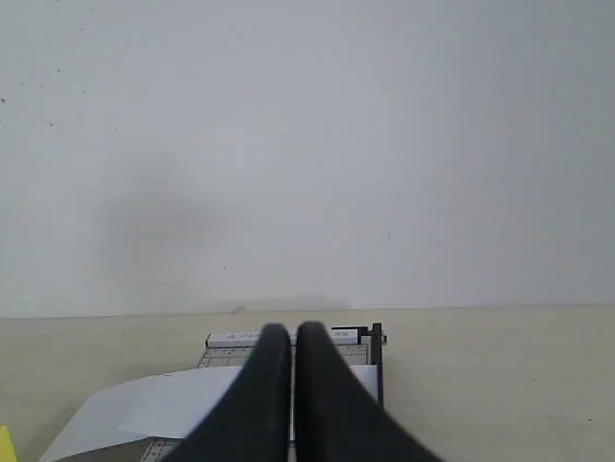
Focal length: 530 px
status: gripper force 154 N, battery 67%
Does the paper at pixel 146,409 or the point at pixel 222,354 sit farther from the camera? The point at pixel 222,354 is more distant.
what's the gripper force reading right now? 154 N
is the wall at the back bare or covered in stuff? bare
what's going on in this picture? white sheets are lying over a dark, flat object on a pale tabletop in front of a plain wall, with dark gripper parts in the foreground and a bit of something yellow at the left edge.
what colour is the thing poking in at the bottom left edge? it's yellow.
